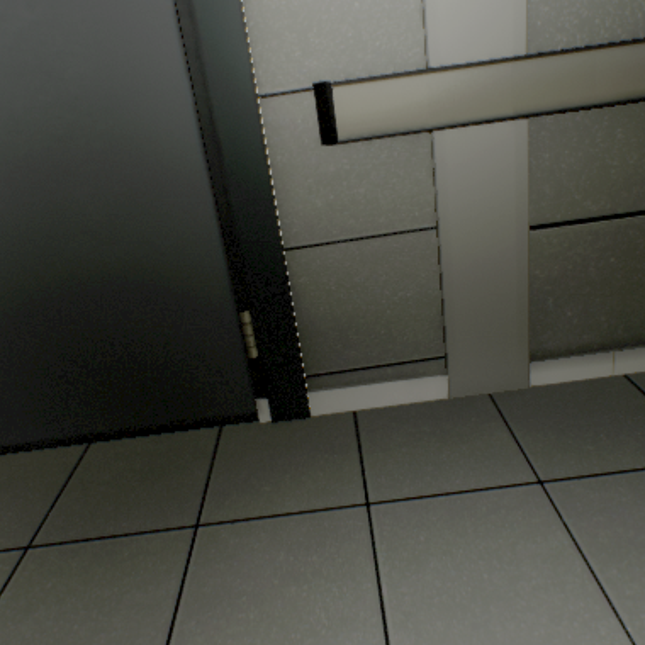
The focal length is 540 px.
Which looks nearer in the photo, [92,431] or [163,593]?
[163,593]

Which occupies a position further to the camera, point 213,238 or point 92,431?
point 92,431

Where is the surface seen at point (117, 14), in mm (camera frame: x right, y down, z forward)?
(-582, -880, 1475)

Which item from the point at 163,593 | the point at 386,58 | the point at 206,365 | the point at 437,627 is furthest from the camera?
the point at 206,365

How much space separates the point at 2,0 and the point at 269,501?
1.63m

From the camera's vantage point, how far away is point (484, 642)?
1.22 m

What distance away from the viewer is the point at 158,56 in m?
1.52

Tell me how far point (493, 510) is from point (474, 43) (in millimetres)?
1329

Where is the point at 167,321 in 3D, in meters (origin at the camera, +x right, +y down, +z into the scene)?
(-0.54, -0.01, 1.88)

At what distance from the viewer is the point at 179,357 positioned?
1940mm

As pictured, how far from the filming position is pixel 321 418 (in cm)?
203

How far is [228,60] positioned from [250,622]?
1478mm

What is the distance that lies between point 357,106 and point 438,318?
2.57 ft

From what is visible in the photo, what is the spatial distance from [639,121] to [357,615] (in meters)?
1.63

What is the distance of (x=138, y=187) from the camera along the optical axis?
1.68 metres

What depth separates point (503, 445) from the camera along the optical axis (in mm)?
1766

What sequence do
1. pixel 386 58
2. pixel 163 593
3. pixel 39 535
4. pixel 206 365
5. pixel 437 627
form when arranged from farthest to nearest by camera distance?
pixel 206 365
pixel 39 535
pixel 386 58
pixel 163 593
pixel 437 627

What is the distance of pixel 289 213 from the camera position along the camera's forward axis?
1750 millimetres

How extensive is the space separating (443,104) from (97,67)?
103 centimetres

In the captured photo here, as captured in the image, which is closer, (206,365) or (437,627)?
(437,627)

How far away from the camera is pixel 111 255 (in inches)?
69.9

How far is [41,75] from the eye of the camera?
1539 millimetres

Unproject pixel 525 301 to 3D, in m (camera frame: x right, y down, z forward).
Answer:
(0.70, -0.08, 1.88)
